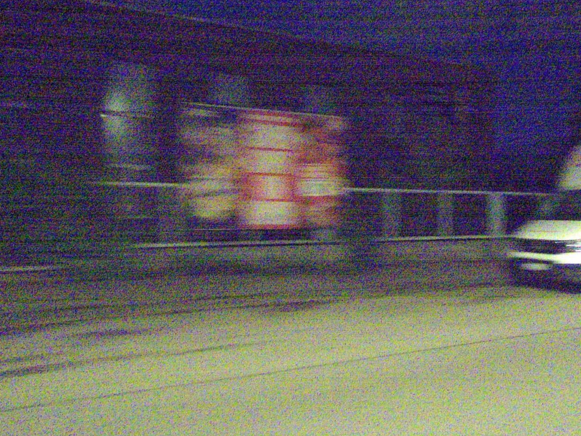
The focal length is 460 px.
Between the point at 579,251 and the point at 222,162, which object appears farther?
the point at 222,162

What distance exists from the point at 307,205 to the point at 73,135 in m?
8.64

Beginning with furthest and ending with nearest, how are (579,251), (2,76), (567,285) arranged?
1. (2,76)
2. (567,285)
3. (579,251)

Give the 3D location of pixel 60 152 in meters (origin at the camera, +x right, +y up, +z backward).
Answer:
(-6.95, 1.95, -15.18)

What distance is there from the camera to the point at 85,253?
9495 millimetres

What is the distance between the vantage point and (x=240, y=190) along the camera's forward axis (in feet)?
33.8

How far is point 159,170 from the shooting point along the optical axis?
16.0 meters

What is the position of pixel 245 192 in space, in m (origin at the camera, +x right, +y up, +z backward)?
(-0.95, 0.55, -10.37)

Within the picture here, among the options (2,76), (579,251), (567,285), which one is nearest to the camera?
(579,251)

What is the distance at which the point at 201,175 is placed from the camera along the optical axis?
1004cm

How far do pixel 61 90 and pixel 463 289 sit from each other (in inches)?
520

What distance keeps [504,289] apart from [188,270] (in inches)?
250

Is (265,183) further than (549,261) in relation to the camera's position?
Yes

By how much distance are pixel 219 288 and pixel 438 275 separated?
15.0 feet

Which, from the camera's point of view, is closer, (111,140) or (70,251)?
(70,251)

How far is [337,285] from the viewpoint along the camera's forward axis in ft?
27.8

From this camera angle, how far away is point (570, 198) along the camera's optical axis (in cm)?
1032

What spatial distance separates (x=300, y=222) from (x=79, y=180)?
451 cm

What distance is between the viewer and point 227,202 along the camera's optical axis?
10258 mm

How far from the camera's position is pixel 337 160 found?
1098cm

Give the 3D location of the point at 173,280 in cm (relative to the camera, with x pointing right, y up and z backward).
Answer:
(-210, -109, -877)

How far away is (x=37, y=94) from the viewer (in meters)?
14.9

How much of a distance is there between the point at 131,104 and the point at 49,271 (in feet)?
26.3
